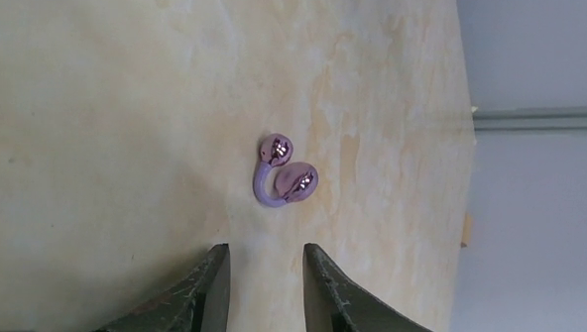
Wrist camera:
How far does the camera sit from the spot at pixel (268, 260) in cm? roughly 17.9 cm
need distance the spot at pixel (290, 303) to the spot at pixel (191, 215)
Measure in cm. roughly 8.1 cm
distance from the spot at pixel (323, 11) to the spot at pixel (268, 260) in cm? roughly 12.4 cm
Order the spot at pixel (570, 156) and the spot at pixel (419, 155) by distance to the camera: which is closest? the spot at pixel (419, 155)
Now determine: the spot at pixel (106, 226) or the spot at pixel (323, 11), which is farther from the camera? the spot at pixel (323, 11)
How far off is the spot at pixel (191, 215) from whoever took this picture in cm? roughly 13.8 cm
